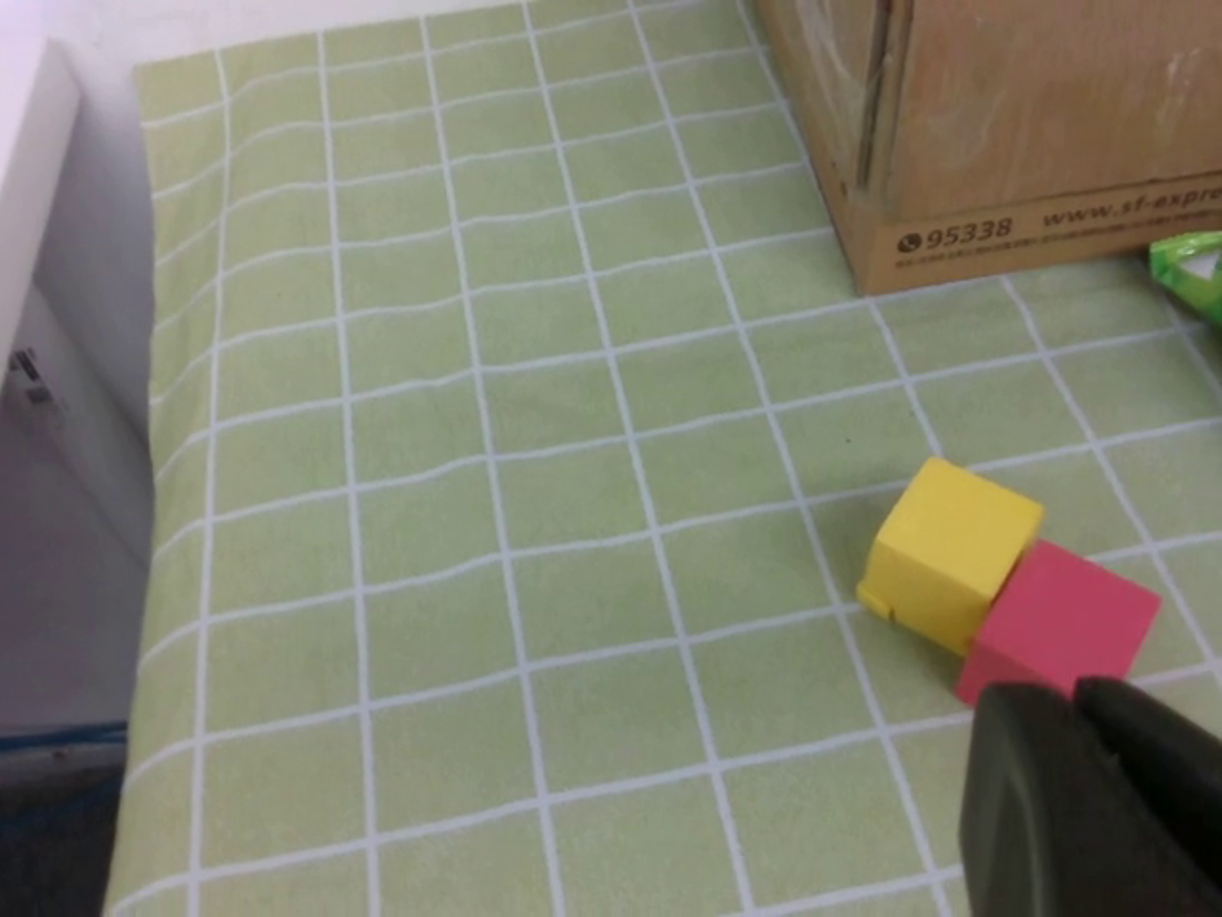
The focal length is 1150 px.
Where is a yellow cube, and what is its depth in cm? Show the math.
Location: (957, 533)
Edges: (911, 626), (984, 479)
Size in pixels = √((984 − 911)² + (626 − 479)²) = 164 px
Physical size ≈ 4.8 cm
Distance from the camera = focal length × physical size ÷ size in pixels = 1150 × 4.8 ÷ 164 = 33.7 cm
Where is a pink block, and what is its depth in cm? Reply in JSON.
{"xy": [1066, 619], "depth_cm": 30.4}
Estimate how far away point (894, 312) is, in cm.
42.4
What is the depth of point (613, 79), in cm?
52.2
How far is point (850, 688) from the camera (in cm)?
33.6
